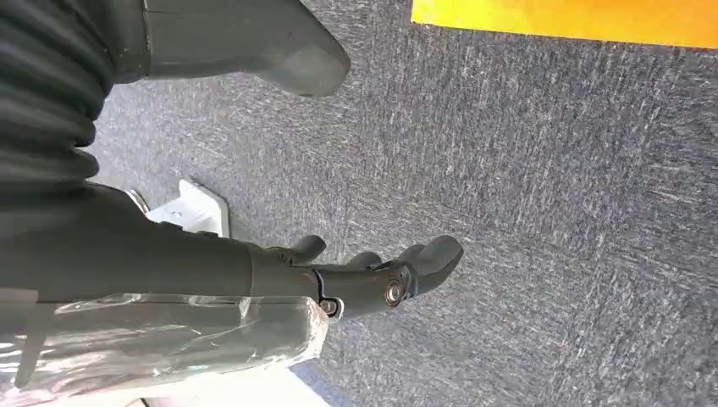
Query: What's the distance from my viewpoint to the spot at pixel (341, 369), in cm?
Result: Approximately 106.2 centimeters.
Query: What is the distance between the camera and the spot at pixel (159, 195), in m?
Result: Approximately 1.557 meters.
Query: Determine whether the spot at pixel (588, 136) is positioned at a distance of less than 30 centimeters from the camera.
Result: Nope
